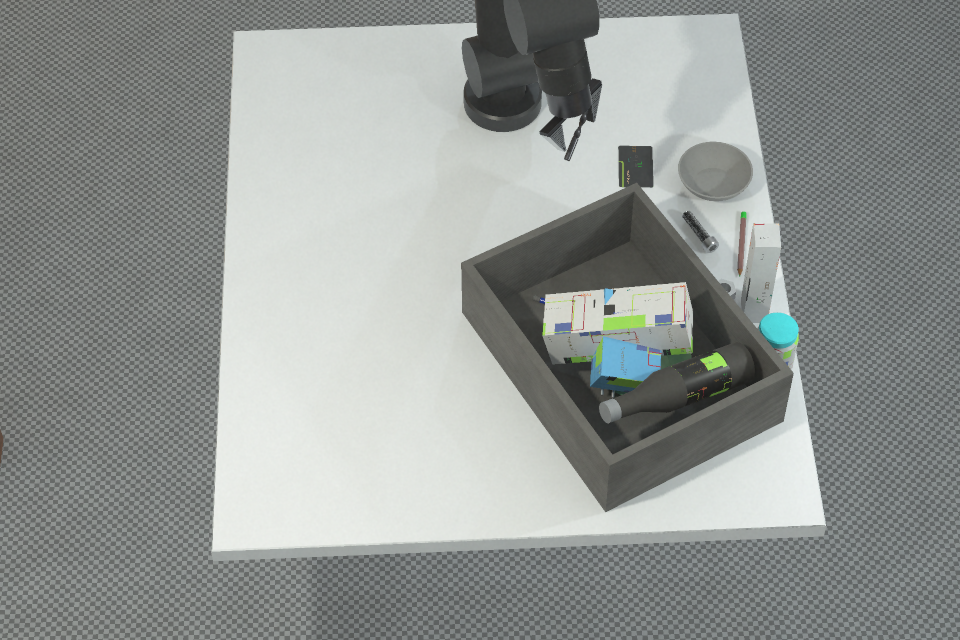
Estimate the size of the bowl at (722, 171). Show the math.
Actual size: about 11.5 cm
Endpoints: (678, 171), (752, 171)
Size in the image = 752 - 678 = 74 px
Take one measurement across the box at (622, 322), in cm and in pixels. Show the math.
Actual size: about 21.0 cm
Endpoints: (543, 329), (692, 317)
Size in the image = sqrt((692 - 543)^2 + (329 - 317)^2) = 149 px
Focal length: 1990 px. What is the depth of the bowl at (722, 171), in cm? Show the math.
Depth = focal length * actual size / size in the image = 1990 * 11.5 / 74 = 309.3 cm
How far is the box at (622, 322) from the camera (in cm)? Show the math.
Depth = focal length * actual size / size in the image = 1990 * 21.0 / 149 = 280.5 cm
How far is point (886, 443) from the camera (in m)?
3.808
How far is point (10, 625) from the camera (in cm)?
358.7
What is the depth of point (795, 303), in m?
4.011
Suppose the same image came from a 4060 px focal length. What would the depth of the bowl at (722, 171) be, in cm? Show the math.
Depth = focal length * actual size / size in the image = 4060 * 11.5 / 74 = 630.9 cm
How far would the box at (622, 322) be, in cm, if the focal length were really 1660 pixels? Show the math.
Depth = focal length * actual size / size in the image = 1660 * 21.0 / 149 = 234.0 cm
